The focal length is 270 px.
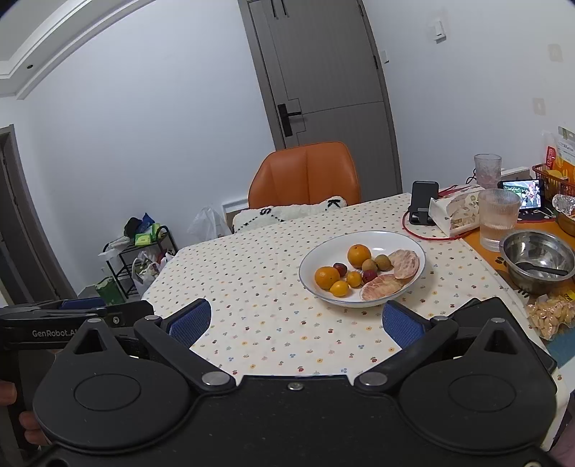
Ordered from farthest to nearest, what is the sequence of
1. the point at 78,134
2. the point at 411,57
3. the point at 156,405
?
the point at 78,134
the point at 411,57
the point at 156,405

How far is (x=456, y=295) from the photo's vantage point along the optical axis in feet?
1.121

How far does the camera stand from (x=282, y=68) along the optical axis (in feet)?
5.292

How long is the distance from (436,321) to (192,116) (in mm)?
2050

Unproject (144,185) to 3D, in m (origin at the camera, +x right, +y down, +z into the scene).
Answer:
(-1.230, -0.422, 1.906)

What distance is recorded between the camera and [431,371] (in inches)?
2.16

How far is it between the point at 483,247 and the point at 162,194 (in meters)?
2.120

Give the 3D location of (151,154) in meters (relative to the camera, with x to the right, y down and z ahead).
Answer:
(-1.125, -0.647, 1.814)

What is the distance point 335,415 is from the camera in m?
0.045

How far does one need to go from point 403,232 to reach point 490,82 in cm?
77.7

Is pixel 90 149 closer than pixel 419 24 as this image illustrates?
No

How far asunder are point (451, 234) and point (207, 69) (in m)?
1.899

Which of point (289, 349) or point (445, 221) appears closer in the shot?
point (289, 349)

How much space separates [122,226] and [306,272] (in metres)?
2.226

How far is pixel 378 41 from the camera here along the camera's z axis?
4.832ft

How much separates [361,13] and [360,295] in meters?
2.089

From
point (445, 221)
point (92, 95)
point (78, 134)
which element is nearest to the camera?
point (445, 221)

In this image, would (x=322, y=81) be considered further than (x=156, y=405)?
Yes

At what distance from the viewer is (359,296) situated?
40.0 cm

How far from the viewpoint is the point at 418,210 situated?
575mm

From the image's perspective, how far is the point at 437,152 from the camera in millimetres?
1306

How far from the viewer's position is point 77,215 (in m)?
1.952

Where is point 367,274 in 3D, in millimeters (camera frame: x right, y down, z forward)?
(113, 59, 411)
